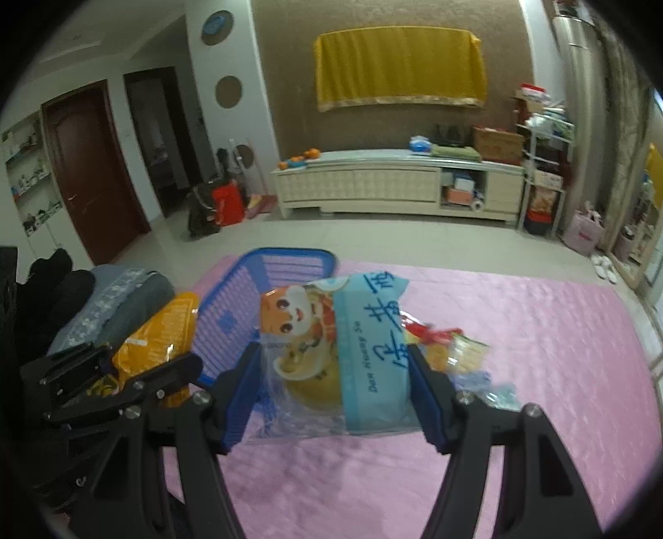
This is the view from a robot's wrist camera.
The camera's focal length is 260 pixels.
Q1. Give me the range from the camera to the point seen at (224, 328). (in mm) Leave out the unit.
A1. 375

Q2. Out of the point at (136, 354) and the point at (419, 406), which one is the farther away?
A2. point at (136, 354)

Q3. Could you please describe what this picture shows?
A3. A black gripper holds a clear and light blue food package with a cartoon animal on it above a pink-covered surface, with a basket, more packages and a living room behind.

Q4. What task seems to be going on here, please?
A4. Picking up and moving packaged food

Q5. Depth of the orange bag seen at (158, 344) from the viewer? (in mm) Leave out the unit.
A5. 123

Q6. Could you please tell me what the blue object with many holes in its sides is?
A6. It is a plastic basket.

